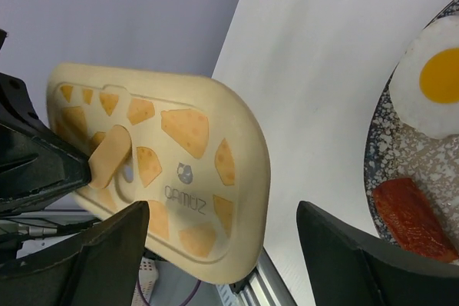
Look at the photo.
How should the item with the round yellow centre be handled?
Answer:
Gently, without squeezing it.
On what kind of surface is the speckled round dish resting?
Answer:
It is resting on a plain, pale, smooth surface.
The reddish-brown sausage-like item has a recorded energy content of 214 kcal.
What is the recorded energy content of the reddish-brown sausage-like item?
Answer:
214 kcal
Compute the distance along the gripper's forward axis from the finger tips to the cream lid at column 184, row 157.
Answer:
12 millimeters
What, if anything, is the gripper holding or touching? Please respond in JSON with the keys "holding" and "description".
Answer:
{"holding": true, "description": "a cream lid-like object with rounded corners and an orange wedge pattern"}
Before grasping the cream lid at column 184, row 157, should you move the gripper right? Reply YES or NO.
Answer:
NO
